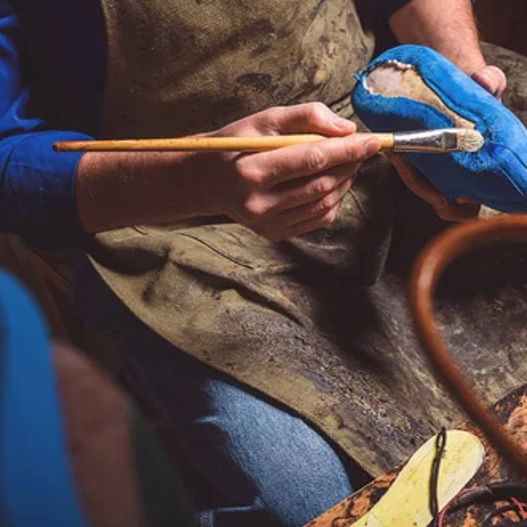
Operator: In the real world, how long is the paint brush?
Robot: 293 millimetres
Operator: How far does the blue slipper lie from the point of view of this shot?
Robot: 1051 millimetres
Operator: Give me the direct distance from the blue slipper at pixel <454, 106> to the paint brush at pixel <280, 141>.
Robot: 134 millimetres
